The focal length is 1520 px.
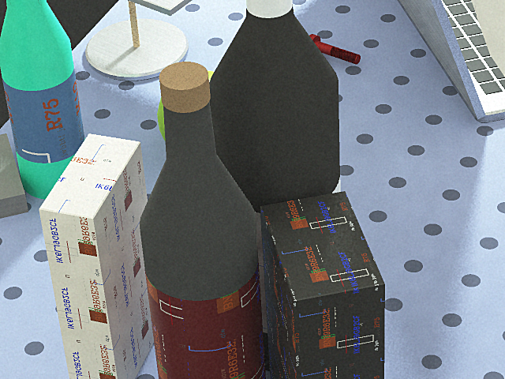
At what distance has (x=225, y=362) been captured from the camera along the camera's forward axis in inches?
40.40

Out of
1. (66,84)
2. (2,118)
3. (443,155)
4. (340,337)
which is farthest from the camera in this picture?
(2,118)

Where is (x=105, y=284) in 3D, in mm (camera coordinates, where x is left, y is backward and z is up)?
(102, -1051, -66)

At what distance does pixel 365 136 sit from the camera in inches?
53.64

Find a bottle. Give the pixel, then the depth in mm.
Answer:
(200, 247), 963 mm

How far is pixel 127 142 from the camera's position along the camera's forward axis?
3.516 ft

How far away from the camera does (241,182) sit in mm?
1035

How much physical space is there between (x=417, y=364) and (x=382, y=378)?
5.21 inches

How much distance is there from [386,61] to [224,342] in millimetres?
512

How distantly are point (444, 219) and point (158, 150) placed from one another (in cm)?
26.8

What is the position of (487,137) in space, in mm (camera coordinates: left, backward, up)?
(-208, -1352, 46)

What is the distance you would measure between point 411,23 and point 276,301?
21.62 inches

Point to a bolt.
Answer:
(335,50)

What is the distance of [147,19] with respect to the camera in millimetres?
1516

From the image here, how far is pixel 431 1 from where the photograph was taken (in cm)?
127.3

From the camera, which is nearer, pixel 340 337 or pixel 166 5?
pixel 340 337

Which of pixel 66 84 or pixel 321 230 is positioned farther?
pixel 66 84

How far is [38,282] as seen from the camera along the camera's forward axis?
1233 millimetres

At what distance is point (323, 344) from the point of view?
98.2 centimetres
